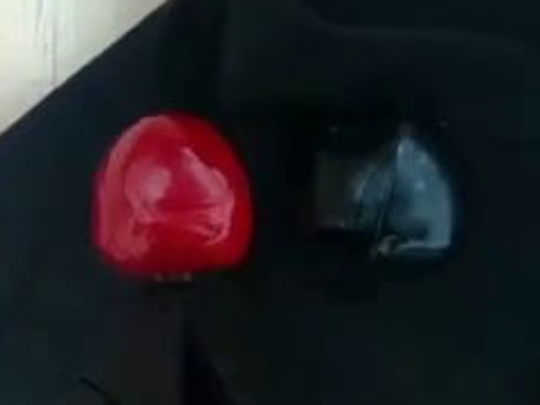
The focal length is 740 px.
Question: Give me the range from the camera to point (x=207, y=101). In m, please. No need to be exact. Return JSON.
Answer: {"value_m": 0.11}

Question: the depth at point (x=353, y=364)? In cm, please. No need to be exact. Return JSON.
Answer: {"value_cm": 11}

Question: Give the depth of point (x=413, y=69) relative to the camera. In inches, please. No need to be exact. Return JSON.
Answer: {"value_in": 4}

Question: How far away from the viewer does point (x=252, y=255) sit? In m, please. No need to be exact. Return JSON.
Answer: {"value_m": 0.11}

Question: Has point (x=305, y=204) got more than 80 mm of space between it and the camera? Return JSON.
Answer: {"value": true}

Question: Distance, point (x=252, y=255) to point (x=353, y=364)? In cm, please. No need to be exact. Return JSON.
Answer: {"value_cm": 2}

